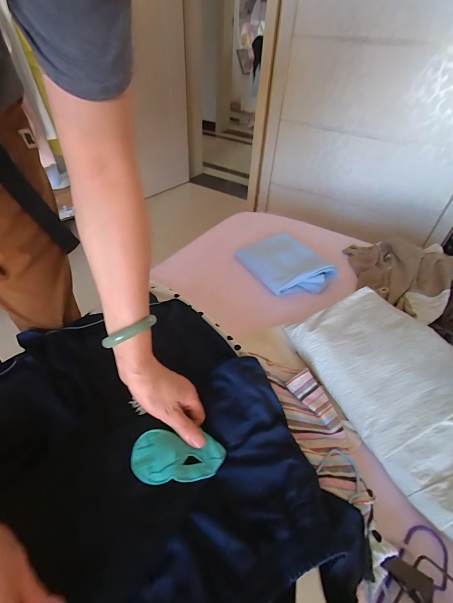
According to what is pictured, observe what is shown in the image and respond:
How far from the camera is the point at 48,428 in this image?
14.36 inches

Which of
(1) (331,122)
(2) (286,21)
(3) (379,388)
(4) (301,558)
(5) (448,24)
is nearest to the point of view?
(4) (301,558)

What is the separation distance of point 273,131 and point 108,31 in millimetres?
1109

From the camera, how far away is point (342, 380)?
1.413ft

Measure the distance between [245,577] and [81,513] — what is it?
0.178 meters

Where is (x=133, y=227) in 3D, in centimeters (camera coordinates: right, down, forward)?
(-10.4, -8.4, 32.5)

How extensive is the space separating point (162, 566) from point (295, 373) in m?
0.289

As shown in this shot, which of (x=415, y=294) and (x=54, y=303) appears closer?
(x=54, y=303)

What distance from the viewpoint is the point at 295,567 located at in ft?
0.893

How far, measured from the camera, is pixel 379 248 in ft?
2.587

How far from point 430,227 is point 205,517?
3.912ft

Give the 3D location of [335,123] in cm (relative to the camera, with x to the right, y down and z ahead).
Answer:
(40.8, -66.5, 107.9)

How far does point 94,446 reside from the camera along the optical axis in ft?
1.143

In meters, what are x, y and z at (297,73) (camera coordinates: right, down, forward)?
(0.253, -0.809, 1.022)

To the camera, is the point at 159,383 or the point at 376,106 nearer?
the point at 159,383

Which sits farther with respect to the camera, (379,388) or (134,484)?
(379,388)

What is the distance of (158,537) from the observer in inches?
11.66

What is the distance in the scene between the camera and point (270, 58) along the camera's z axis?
1015 mm

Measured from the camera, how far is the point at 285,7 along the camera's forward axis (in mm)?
921

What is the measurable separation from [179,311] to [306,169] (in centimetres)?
101.3

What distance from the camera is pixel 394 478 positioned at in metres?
0.362

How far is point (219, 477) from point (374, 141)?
117.1 cm

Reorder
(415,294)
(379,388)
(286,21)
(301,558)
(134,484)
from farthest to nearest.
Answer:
(286,21) → (415,294) → (379,388) → (134,484) → (301,558)
